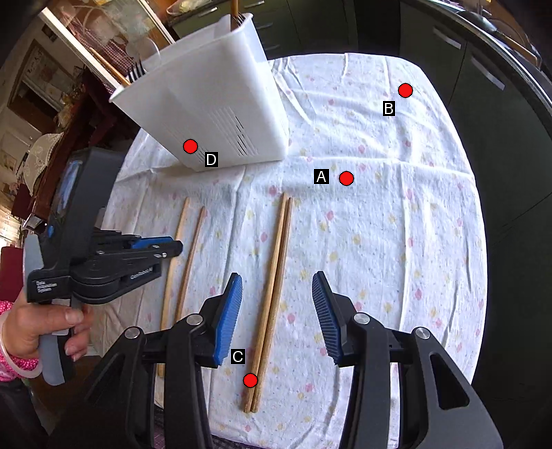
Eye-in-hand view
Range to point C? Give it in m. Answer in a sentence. Its depth is about 0.170 meters.
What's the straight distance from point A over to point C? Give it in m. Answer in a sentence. My estimate is 0.228 meters.
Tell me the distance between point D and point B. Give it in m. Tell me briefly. approx 0.314 meters
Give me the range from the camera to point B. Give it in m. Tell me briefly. 0.224 meters or so.
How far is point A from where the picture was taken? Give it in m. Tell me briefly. Roughly 0.208 meters from the viewpoint.
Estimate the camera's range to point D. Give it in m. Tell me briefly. Roughly 0.212 meters from the viewpoint.
